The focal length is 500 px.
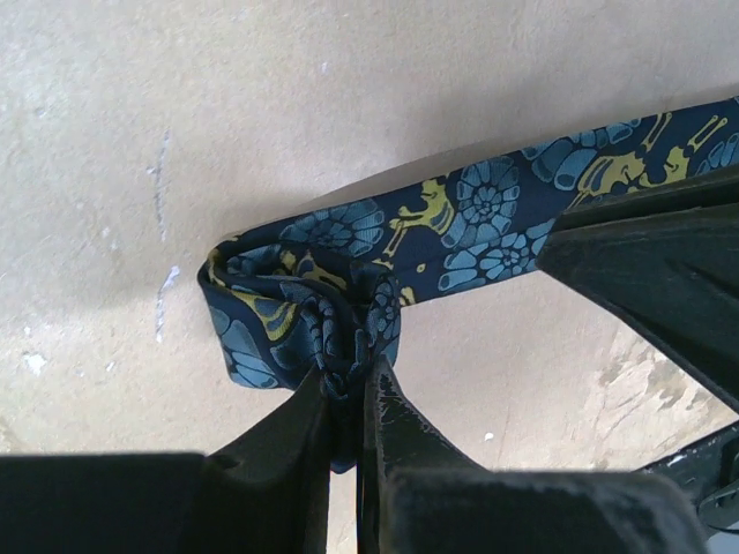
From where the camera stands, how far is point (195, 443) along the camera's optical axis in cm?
20.6

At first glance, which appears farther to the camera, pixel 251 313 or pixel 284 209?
pixel 284 209

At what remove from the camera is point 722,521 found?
0.397 meters

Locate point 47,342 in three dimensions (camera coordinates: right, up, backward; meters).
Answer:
(-0.109, -0.022, -0.169)

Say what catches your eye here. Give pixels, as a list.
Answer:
- tie [465,214]

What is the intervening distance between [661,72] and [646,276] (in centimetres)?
12.1

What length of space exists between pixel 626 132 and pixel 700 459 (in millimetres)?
288

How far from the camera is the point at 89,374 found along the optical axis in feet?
0.587

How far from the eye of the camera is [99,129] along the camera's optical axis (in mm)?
147

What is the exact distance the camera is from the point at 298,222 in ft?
0.571

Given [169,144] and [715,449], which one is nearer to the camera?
[169,144]

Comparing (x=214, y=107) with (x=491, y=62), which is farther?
(x=491, y=62)

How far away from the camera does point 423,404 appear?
0.240m

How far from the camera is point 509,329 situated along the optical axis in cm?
23.8

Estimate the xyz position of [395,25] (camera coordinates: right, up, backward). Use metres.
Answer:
(0.009, 0.082, -0.161)

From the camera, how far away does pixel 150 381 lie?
188 millimetres

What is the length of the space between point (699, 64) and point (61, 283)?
10.29 inches

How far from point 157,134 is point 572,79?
15.2cm
